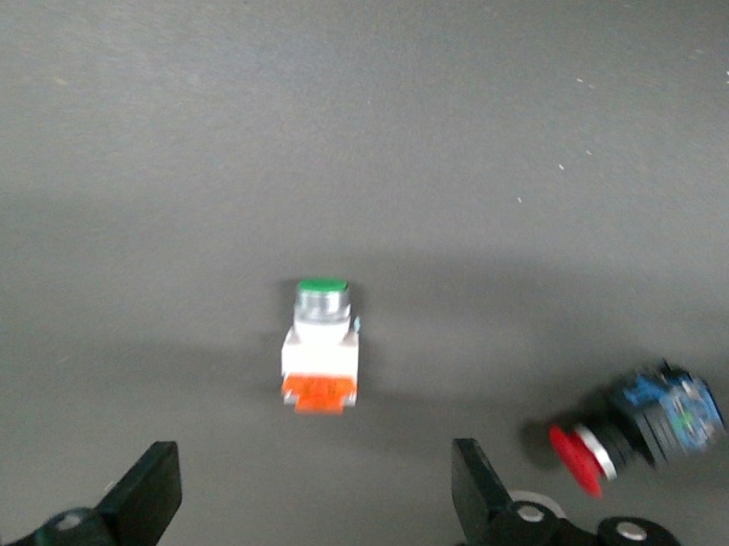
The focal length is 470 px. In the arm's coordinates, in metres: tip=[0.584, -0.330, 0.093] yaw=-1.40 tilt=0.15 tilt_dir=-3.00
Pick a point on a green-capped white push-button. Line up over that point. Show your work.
Green-capped white push-button: pixel (321, 347)
Going straight down, the gripper lands at: (326, 390)
Gap right in the image ≈ -0.002 m
Gap up in the image ≈ 0.022 m
Image right, in the arm's axes = (cos(yaw), sin(yaw)) = (cos(-1.40), sin(-1.40)) = (0.170, -0.985)
Image up, in the arm's axes = (-sin(yaw), cos(yaw)) = (0.985, 0.170)
Move = gap right × image right + gap up × image up = -0.002 × (0.170, -0.985) + 0.022 × (0.985, 0.170) = (0.021, 0.006) m
New position = tip + move = (0.584, -0.330) + (0.021, 0.006) = (0.605, -0.324) m
Length of the move = √(0.021² + 0.006²) = 0.022 m
Already lined up (within 0.02 m)? 0.022 ≥ 0.02, so no
